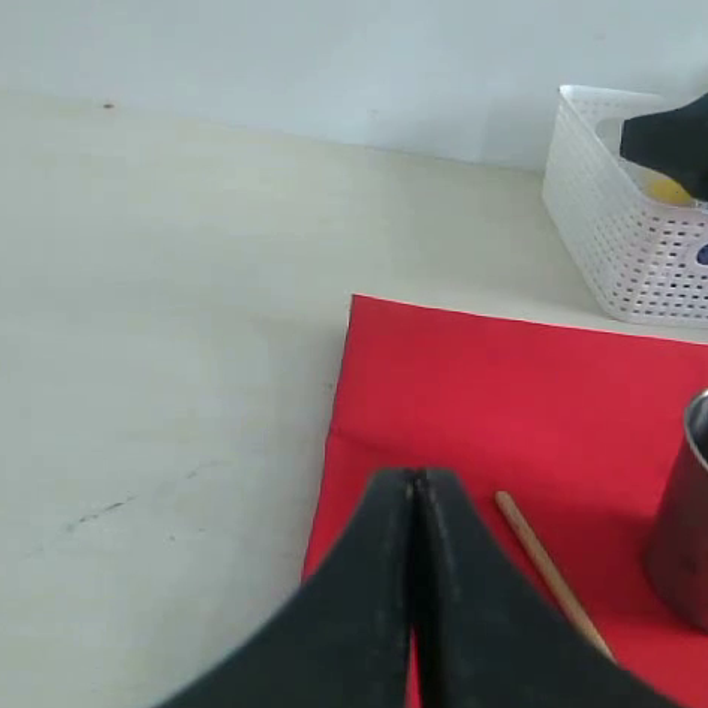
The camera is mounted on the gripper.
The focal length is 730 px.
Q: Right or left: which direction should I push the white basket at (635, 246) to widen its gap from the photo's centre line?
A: right
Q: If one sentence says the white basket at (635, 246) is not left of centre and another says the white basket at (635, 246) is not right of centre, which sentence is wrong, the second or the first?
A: the second
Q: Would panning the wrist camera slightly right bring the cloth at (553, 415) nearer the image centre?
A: yes
